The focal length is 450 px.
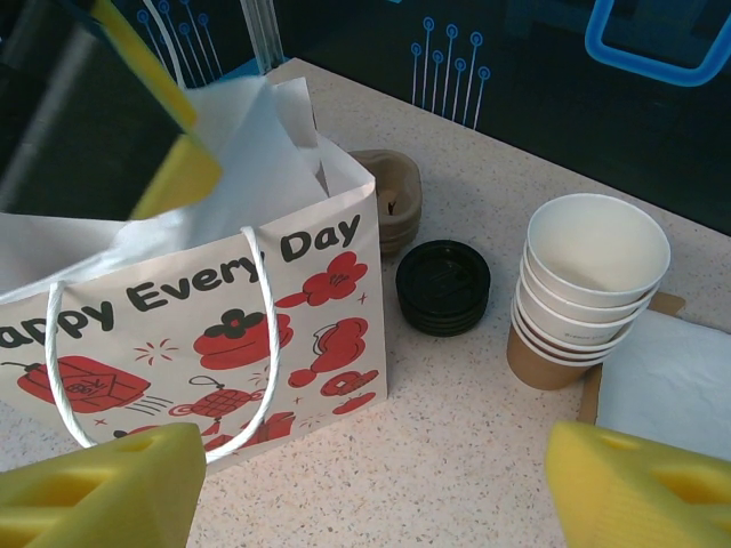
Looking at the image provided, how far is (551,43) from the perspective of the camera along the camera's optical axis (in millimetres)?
506

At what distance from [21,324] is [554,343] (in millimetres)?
315

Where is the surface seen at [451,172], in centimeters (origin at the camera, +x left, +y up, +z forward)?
(-11.3, 14.2, 59.9)

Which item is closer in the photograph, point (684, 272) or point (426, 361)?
point (426, 361)

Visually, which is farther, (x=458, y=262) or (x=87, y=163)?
(x=458, y=262)

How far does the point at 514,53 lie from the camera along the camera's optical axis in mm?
541

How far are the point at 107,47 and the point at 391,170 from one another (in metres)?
0.388

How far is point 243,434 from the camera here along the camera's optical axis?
16.9 centimetres

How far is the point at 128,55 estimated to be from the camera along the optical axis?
0.621ft

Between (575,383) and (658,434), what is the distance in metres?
0.076

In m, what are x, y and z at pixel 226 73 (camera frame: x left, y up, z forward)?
(0.254, 0.371, 0.803)

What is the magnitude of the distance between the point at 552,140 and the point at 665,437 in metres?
0.382

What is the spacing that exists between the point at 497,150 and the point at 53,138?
58.4cm

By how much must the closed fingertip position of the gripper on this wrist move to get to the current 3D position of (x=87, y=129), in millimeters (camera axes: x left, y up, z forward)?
(81, 77, 33)

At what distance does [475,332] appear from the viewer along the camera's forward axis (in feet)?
1.501

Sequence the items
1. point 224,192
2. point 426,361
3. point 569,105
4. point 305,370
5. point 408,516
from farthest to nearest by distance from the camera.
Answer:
1. point 569,105
2. point 426,361
3. point 408,516
4. point 305,370
5. point 224,192

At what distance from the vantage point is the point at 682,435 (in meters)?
0.360

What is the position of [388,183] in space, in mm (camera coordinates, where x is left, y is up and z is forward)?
(-24, 106, 499)

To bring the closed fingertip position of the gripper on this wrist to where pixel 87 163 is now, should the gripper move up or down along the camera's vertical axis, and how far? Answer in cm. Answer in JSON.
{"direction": "up", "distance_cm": 6.9}

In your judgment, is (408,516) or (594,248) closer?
(594,248)

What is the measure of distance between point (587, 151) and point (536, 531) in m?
0.442

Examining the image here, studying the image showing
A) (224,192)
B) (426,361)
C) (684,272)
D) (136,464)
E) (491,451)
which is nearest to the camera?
(136,464)

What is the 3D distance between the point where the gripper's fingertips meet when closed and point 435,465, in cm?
32.3

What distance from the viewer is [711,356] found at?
1.300 feet

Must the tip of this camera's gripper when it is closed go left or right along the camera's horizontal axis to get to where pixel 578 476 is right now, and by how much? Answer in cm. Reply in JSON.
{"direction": "right", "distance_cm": 3.7}

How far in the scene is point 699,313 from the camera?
45.4 centimetres

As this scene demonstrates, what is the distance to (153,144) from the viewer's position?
0.448 feet
